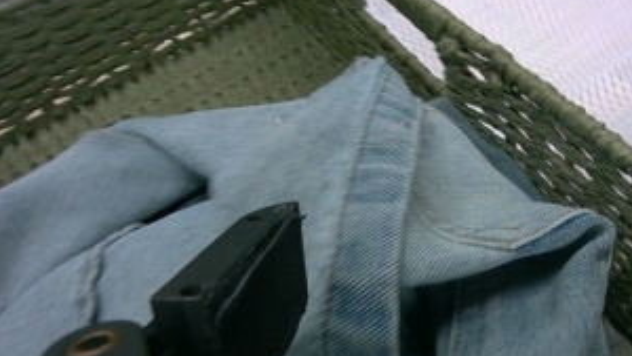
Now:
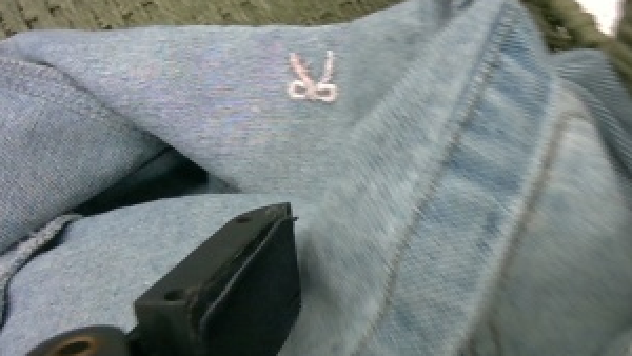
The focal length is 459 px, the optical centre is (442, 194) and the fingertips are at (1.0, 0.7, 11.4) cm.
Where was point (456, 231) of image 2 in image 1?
[377, 186]
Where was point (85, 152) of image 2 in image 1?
[153, 184]
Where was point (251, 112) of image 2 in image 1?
[252, 153]
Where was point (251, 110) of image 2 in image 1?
[252, 152]
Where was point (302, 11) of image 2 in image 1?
[287, 99]
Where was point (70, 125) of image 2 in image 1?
[147, 167]
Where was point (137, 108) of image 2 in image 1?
[185, 154]
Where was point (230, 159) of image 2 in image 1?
[239, 181]
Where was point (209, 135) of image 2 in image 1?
[226, 167]
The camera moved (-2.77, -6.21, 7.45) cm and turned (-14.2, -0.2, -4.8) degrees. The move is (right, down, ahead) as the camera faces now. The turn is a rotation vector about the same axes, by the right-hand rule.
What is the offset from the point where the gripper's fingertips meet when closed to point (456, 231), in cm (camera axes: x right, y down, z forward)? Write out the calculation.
Same point in image 1: (377, 186)
Lens distortion: small
Without the rotation = (377, 186) rotated by (14.2, 0.2, 4.8) degrees = (382, 64)
Disparity in y = 64 - 231 = -167 px
Pixels from centre = 64 - 194 = -130 px
Depth = (focal length · move down - pixels from centre · move ahead) / disparity = (459 · (-6.21) - (-130) · 7.45) / (-167) = (-2850.39 - (-968.5)) / (-167) = -1881.89 / (-167) = 11.3 cm
Right of the camera = (x - centre x) · depth / focal length = (456 - 442) · 11.3 / 459 = 0.3 cm
Down from the camera = (y - centre y) · depth / focal length = (231 - 194) · 11.3 / 459 = 0.9 cm
From the fingertips = (right, down, depth) - fingertips = (0.3, 0.9, 11.3) - (1.0, 0.7, 11.4) = (-0.7, 0.2, -0.1) cm
Between the fingers? yes
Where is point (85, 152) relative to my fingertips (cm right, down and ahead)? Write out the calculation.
Same point in image 1: (153, 184)
Lens distortion: small
Without the rotation = (153, 184) rotated by (14.2, 0.2, 4.8) degrees = (149, 42)
Disparity in y = 42 - 152 = -110 px
Pixels from centre = 42 - 194 = -152 px
Depth = (focal length · move down - pixels from centre · move ahead) / disparity = (459 · (-6.21) - (-152) · 7.45) / (-110) = (-2850.39 - (-1132.4)) / (-110) = -1717.99 / (-110) = 15.6 cm
Right of the camera ≈ -12.3 cm
Down from the camera ≈ -1.4 cm
From the fingertips = (right, down, depth) - fingertips = (-12.3, -1.4, 15.6) - (1.0, 0.7, 11.4) = (-13.3, -2.1, 4.2) cm
Between the fingers? no
